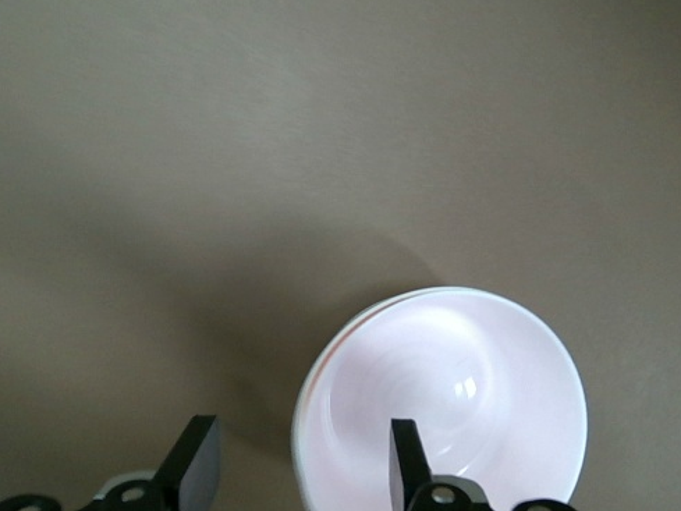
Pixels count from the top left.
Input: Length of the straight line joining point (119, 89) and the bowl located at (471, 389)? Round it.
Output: 21 centimetres
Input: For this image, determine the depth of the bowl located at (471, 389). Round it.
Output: 25 centimetres
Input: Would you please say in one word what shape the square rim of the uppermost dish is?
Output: Round
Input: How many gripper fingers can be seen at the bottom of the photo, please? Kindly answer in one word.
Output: Two
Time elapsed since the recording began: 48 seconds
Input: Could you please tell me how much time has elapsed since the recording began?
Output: 48 seconds have elapsed since the recording began.
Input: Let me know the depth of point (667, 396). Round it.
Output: 28 centimetres
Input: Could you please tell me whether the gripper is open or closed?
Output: It is open.
